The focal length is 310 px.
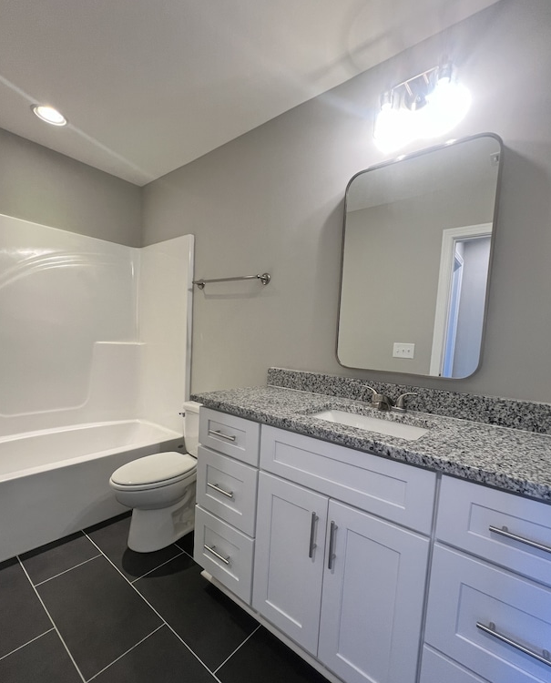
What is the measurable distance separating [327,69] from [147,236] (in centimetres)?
191

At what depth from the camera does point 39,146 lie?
213 cm

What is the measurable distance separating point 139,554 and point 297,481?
1.22 m

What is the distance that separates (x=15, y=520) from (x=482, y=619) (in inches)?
80.8

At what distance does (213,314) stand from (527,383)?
171cm

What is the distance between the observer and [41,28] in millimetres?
1264

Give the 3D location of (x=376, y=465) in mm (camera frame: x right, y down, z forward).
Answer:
(287, 354, 894)

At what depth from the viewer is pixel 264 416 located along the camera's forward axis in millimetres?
1149

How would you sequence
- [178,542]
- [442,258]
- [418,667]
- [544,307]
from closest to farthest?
[418,667] → [544,307] → [442,258] → [178,542]

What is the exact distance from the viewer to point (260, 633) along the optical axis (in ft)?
4.17

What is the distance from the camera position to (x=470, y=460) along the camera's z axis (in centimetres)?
77

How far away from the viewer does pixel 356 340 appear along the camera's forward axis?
57.7 inches

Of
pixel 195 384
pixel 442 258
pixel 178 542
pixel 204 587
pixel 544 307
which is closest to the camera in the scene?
pixel 544 307

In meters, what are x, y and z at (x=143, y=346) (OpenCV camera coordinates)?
(-1.17, 0.04, 2.72)

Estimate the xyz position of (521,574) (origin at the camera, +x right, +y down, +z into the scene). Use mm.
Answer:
(535, 507, 691)

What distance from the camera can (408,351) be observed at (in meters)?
1.32

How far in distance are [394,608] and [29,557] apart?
6.01ft

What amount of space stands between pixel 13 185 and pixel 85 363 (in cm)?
131

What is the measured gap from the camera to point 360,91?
144cm

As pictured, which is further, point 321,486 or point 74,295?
point 74,295

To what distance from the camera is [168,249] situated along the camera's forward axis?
2.44 m

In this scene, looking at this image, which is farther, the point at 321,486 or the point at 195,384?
the point at 195,384

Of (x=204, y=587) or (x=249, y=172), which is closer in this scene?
(x=204, y=587)
